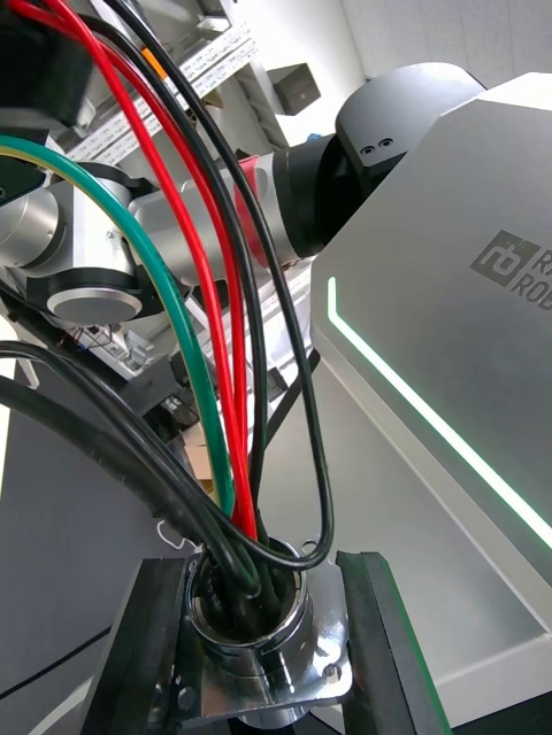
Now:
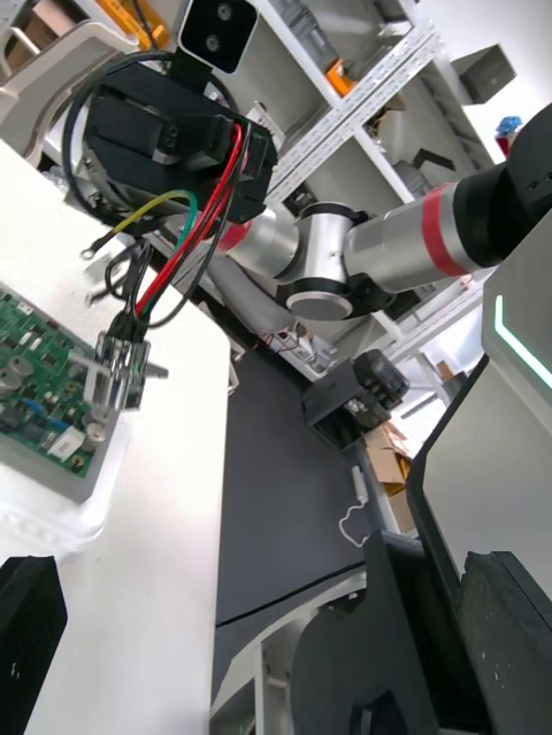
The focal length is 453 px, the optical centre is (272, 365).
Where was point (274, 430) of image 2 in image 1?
hidden
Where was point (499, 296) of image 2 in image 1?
[332, 279]
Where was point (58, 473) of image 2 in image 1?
out of view
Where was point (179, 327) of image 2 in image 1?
out of view
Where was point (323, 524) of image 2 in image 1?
[140, 531]
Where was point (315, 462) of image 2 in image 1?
hidden
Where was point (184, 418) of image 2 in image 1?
out of view
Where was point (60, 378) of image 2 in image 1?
out of view
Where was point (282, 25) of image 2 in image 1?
out of view
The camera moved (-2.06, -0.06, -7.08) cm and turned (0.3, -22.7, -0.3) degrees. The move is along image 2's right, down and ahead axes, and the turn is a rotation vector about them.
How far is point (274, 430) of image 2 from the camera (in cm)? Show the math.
Same point in image 1: hidden, so can't triangulate
Depth by eye ~ 271.4 cm
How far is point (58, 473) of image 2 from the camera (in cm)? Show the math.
Same point in image 1: out of view, so can't triangulate
Depth by eye ~ 33.3 cm
